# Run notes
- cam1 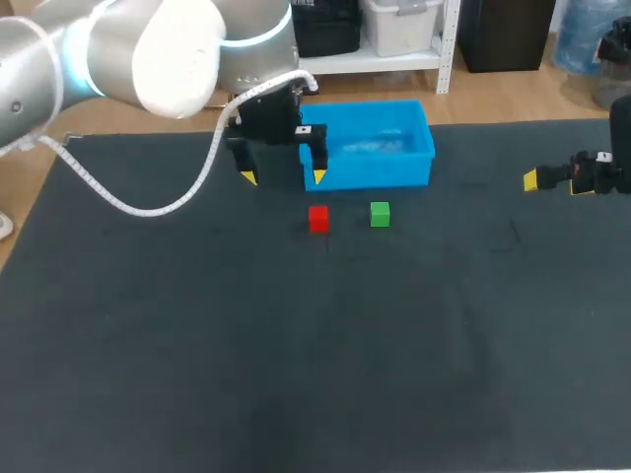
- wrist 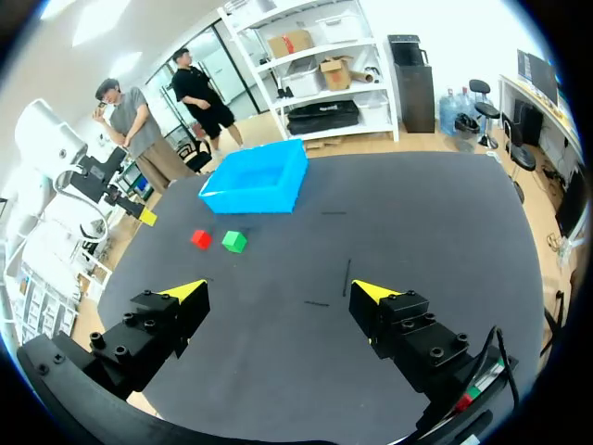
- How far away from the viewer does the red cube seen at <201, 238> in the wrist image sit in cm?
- approximately 40.3 cm
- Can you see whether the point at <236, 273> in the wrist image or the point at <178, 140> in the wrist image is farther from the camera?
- the point at <178, 140> in the wrist image
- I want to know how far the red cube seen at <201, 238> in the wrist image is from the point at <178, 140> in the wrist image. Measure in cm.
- approximately 239.5 cm
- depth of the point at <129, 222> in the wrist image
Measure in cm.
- approximately 252.6 cm
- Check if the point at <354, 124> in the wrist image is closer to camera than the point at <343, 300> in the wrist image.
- no
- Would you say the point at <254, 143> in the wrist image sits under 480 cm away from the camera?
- yes
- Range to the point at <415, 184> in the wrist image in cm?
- approximately 31.2 cm
